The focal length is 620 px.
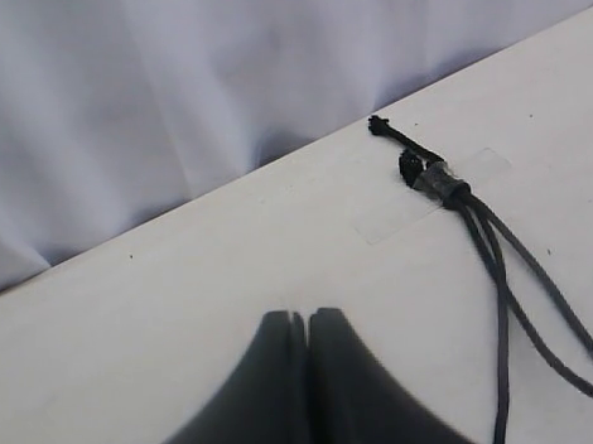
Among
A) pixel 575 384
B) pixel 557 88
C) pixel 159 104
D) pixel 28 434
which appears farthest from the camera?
pixel 557 88

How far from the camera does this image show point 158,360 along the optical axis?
1.470 feet

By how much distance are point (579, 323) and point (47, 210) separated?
0.397 metres

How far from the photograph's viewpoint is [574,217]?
0.473m

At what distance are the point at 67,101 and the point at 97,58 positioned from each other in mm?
38

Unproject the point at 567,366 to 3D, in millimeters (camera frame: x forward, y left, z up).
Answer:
(397, -172, -92)

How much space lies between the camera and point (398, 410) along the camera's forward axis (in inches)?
3.10

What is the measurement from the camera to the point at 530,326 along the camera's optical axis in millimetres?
419

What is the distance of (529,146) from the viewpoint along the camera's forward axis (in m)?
0.529

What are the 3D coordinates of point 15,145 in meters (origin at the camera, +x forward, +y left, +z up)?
(0.443, 0.198, 0.054)

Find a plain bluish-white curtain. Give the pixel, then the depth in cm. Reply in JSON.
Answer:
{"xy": [126, 71], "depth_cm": 44.3}

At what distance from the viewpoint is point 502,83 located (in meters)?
0.589

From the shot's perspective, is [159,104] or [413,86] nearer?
[159,104]

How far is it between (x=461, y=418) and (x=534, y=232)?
0.160 metres

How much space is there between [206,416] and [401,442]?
2.5 cm

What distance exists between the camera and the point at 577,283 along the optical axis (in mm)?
435

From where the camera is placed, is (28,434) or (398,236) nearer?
(28,434)

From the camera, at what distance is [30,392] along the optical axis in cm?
44.7

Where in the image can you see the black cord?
[444,181]
